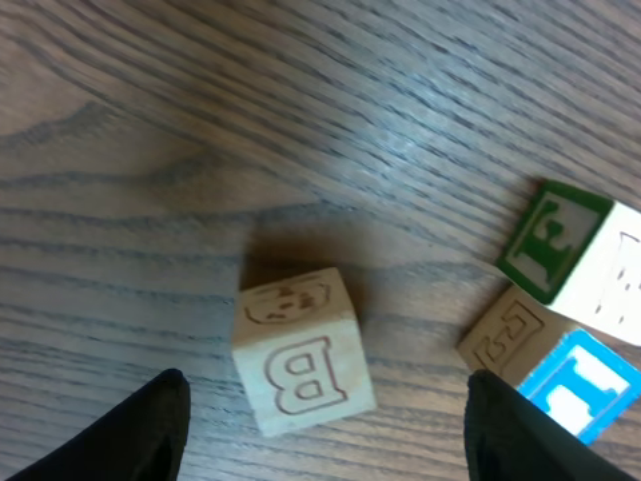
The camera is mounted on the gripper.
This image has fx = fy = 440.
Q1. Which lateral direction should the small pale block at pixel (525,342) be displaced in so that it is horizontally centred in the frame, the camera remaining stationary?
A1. Left.

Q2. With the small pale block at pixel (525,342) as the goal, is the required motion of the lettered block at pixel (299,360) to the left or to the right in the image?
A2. Right.

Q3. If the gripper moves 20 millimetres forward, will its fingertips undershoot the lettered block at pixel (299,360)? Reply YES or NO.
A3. NO.

